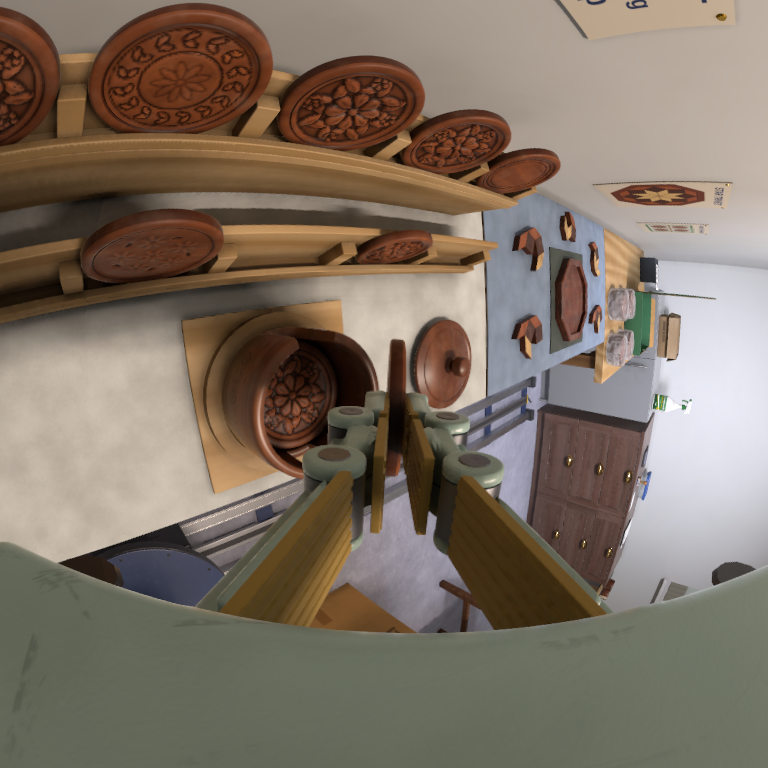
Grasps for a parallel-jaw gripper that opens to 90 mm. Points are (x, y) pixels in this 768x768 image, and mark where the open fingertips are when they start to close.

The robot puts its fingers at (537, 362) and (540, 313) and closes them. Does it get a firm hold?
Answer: No

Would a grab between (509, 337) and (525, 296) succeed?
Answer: No

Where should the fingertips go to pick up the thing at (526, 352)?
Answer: [[524, 362], [527, 310]]

